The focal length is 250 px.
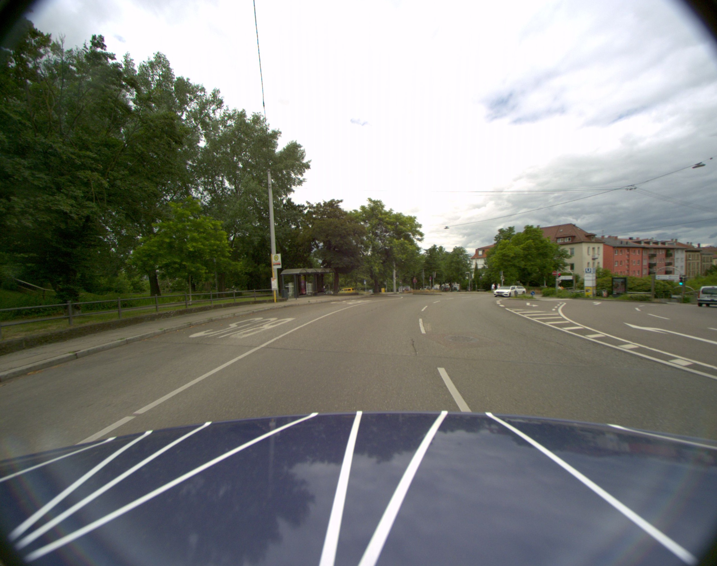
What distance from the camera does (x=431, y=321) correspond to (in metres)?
10.8

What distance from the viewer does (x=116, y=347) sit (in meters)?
6.37

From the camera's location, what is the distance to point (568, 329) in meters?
9.05

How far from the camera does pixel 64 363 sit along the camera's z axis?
5.18 m

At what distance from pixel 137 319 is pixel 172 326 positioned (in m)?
1.53

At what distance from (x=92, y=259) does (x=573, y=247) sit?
79.0 m

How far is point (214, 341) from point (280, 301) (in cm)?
1137

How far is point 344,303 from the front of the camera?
19.7m

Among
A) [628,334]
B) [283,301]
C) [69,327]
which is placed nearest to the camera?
[69,327]

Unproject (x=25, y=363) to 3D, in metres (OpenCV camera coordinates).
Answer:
(-6.91, 1.59, 5.21)

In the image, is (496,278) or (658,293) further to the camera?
(496,278)

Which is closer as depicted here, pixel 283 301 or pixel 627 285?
pixel 283 301

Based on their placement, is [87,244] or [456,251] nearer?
[87,244]

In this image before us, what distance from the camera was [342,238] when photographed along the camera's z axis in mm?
25010

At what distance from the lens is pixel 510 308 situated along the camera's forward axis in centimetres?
1723

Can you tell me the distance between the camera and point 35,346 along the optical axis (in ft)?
19.2

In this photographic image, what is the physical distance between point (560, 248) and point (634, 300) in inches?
1151

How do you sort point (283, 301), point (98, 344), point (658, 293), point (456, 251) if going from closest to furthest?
point (98, 344), point (283, 301), point (658, 293), point (456, 251)

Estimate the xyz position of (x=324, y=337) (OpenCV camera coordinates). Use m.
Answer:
(-1.11, 1.59, 7.81)

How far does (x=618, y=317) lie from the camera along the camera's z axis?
12.7 metres

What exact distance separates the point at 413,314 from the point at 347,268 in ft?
48.9

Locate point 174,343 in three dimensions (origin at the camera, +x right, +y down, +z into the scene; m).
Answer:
(-5.34, 1.67, 7.25)

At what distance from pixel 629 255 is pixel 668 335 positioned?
8889 cm
